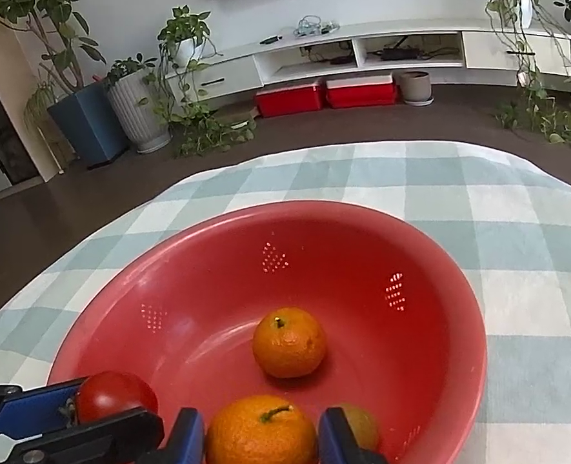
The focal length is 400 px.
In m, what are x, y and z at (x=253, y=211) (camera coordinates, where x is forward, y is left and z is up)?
(0.233, 0.018, 0.012)

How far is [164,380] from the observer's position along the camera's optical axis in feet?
0.669

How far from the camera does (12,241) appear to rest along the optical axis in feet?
6.443

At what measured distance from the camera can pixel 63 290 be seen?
0.323 meters

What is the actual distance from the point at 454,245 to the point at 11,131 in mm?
3270

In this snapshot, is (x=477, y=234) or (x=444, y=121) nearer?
(x=477, y=234)

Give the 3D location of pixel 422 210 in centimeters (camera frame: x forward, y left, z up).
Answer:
(29.4, -10.5, 2.0)

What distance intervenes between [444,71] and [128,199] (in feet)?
5.651

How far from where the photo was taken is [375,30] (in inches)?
65.34

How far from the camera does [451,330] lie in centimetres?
13.4

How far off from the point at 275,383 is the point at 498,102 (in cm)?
202.9

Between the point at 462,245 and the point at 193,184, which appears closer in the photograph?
the point at 462,245

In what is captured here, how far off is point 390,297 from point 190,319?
11.7 cm

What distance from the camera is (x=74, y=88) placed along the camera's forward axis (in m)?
2.221

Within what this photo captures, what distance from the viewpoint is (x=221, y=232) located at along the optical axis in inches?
9.05

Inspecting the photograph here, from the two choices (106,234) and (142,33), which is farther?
(142,33)

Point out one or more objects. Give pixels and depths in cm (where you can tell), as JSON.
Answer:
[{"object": "red tomato", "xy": [115, 395], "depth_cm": 12.4}, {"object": "small greenish-brown fruit", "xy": [363, 426]}, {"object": "red bowl", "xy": [446, 336], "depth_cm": 13.5}]

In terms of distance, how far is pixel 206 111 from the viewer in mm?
2027
